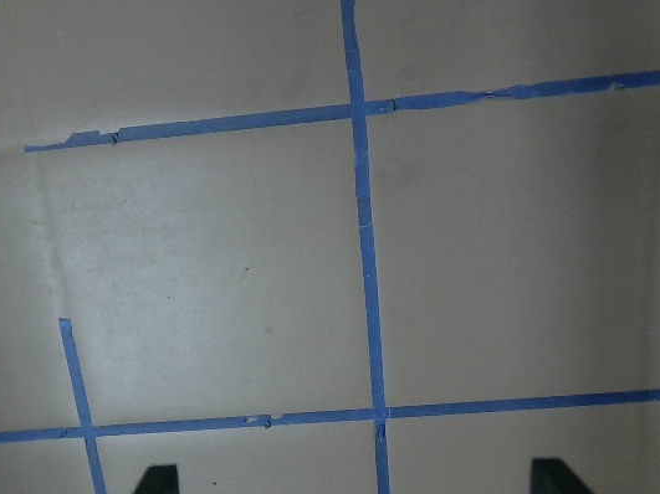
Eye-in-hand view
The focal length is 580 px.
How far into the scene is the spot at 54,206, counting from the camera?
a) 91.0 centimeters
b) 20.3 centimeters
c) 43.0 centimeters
c

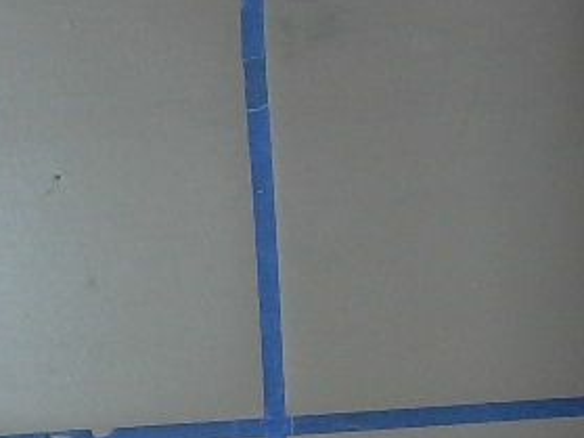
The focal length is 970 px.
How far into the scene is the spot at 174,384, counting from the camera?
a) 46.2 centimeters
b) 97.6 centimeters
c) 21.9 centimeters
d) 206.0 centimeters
a

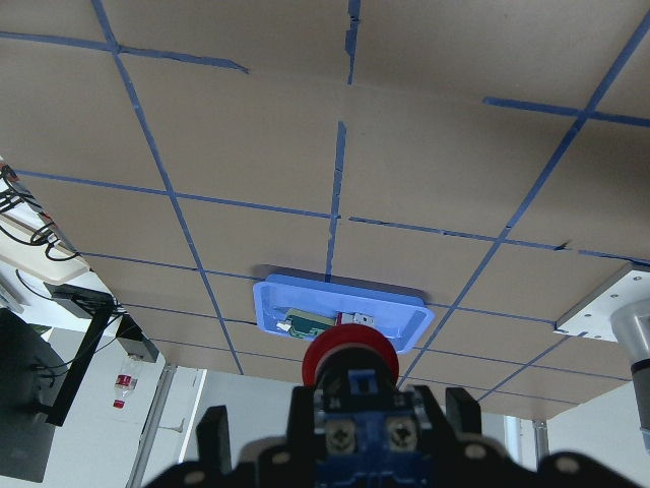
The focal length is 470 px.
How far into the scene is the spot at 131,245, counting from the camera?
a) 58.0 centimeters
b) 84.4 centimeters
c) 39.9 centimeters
b

